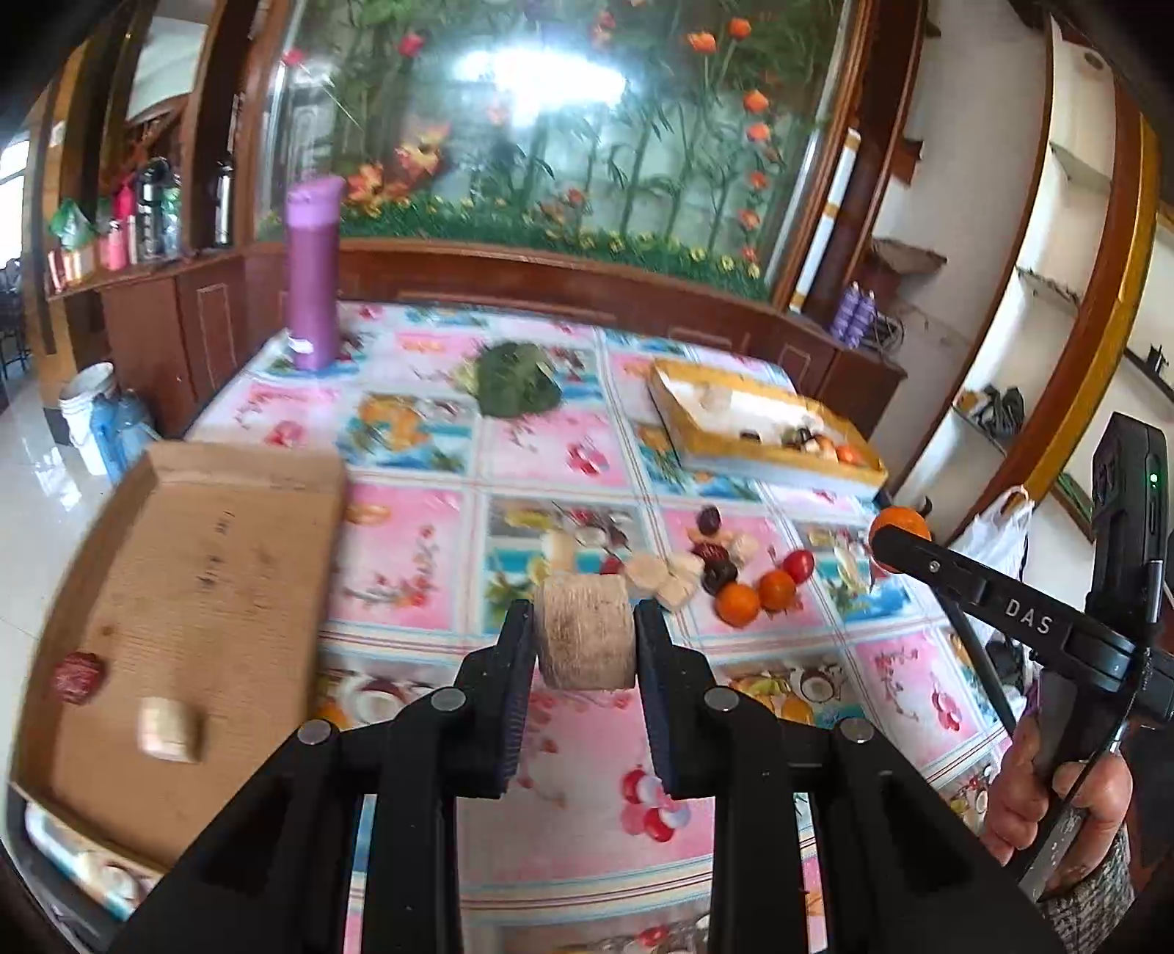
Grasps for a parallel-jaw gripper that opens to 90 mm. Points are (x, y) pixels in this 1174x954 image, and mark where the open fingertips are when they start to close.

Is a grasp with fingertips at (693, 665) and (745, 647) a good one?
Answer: No

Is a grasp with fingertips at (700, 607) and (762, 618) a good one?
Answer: Yes

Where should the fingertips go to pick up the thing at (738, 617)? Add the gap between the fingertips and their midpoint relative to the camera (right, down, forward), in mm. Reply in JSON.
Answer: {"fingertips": [[698, 606], [764, 617]], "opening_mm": 55, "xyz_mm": [107, 86, 308]}

